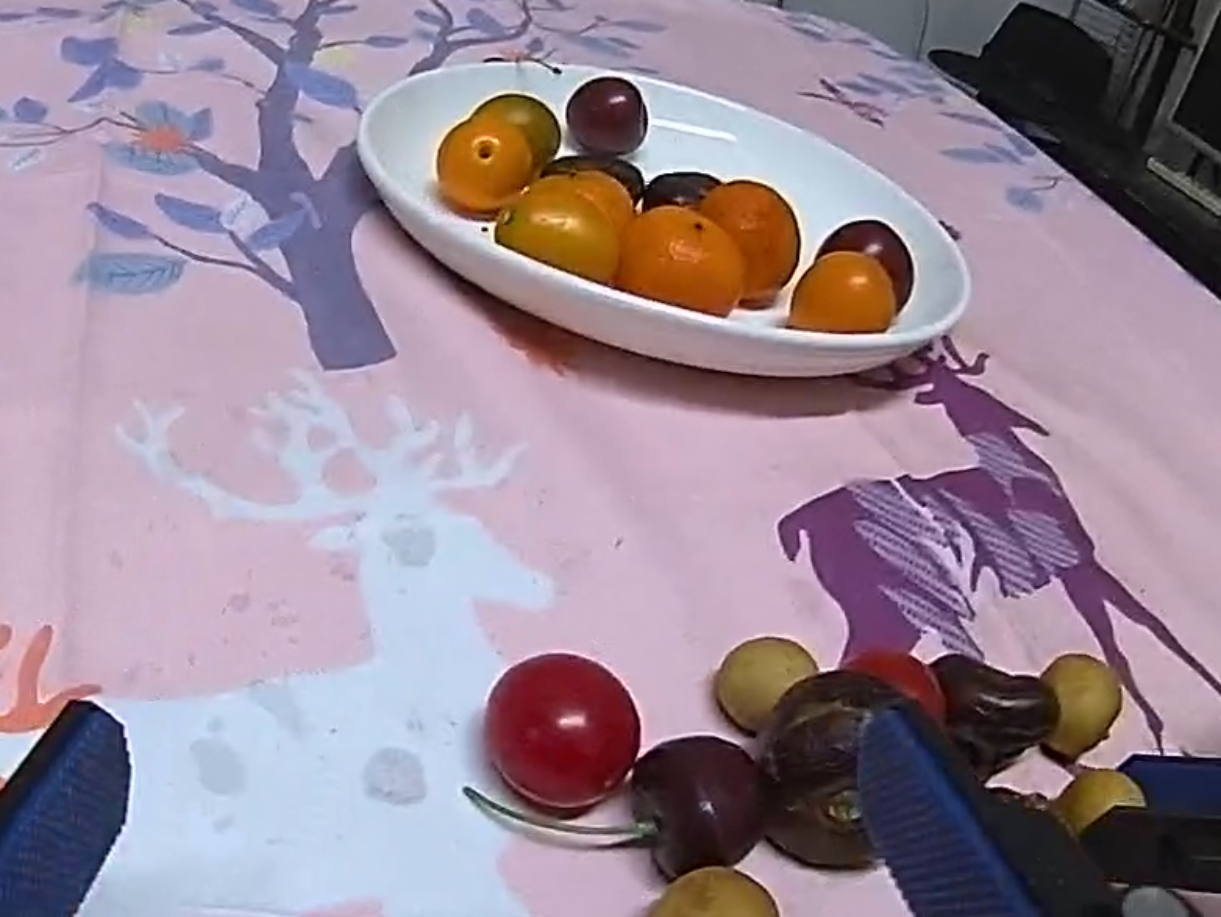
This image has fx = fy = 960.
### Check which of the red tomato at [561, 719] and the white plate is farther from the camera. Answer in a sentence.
Between the red tomato at [561, 719] and the white plate, the greater distance from the camera belongs to the white plate.

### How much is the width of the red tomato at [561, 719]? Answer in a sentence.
The true width of the red tomato at [561, 719] is 1.2 inches.

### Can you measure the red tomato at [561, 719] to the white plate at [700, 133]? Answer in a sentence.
Measured in 3D, the distance from the red tomato at [561, 719] to the white plate at [700, 133] is 14.5 inches.

